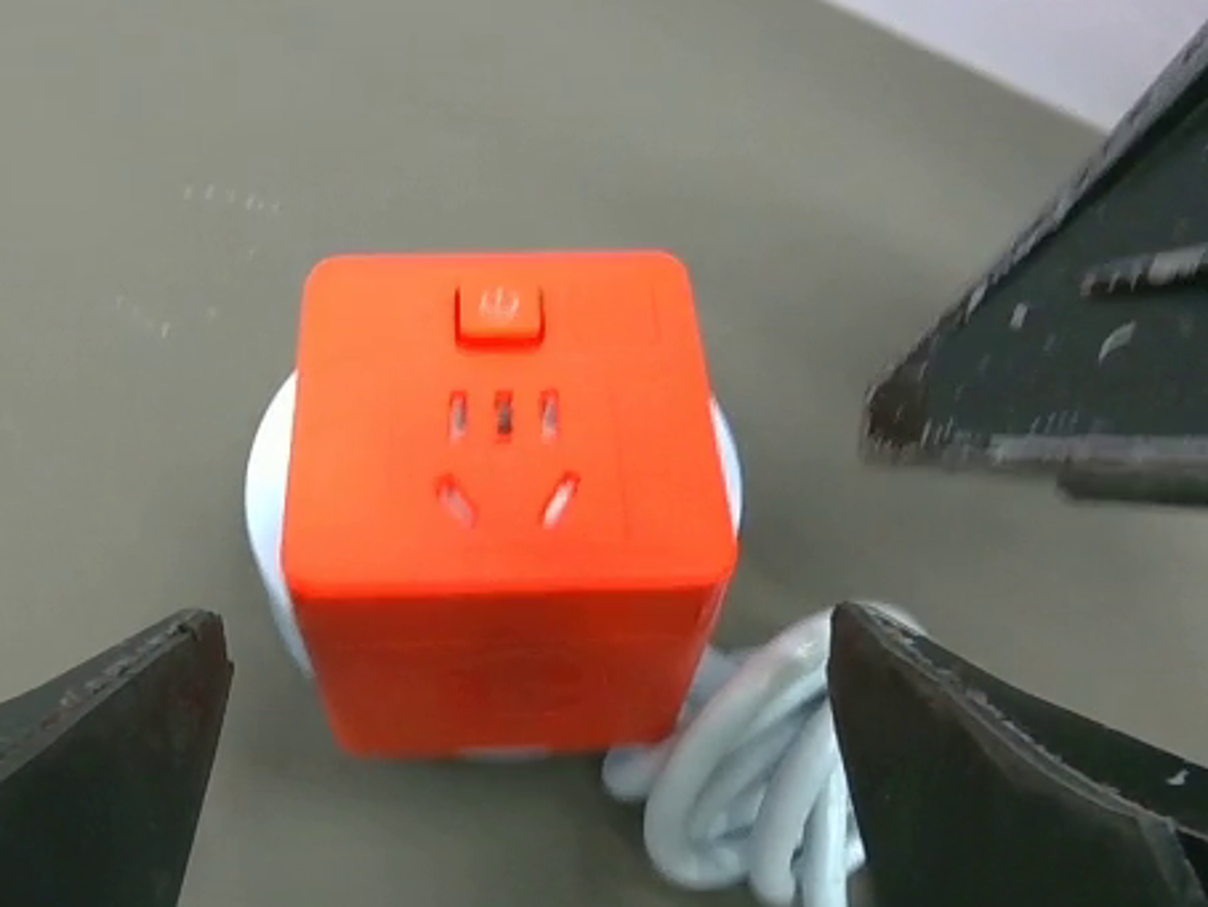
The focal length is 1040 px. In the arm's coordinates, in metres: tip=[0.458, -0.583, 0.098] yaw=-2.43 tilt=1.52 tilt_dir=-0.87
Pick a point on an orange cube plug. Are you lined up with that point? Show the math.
Orange cube plug: pixel (509, 493)
Going straight down, the gripper lands at: (523, 632)
Error right in the picture ~ -0.003 m
Error up in the picture ~ 0.006 m
Picture right, in the arm's axes = (cos(yaw), sin(yaw)) = (cos(-2.43), sin(-2.43)) = (-0.757, -0.653)
Picture up, in the arm's axes = (-sin(yaw), cos(yaw)) = (0.653, -0.757)
Move = error right * picture right + error up * picture up = -0.003 * (-0.757, -0.653) + 0.006 * (0.653, -0.757) = (0.006, -0.003) m
New position = tip + move = (0.458, -0.583) + (0.006, -0.003) = (0.464, -0.586) m
Distance to move = sqrt(0.006**2 + (-0.003)**2) = 0.007 m
Lined up (within 0.02 m)? 0.007 < 0.02, so yes
